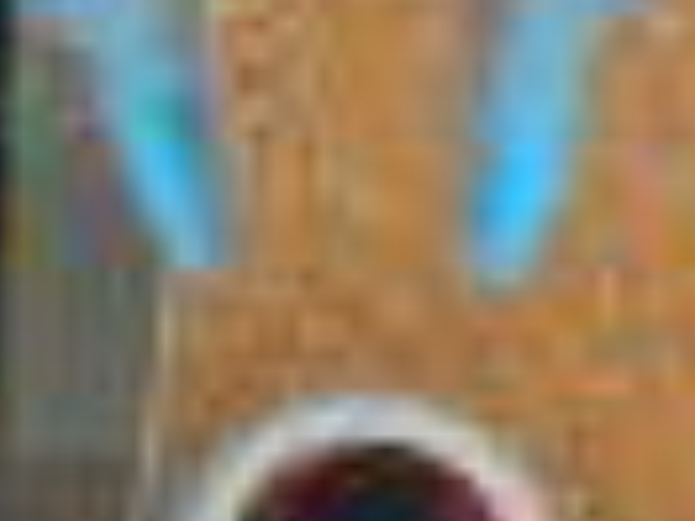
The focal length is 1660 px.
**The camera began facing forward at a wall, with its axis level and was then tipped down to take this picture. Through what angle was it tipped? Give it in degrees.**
55 degrees

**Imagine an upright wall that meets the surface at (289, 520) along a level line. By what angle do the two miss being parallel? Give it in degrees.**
73 degrees

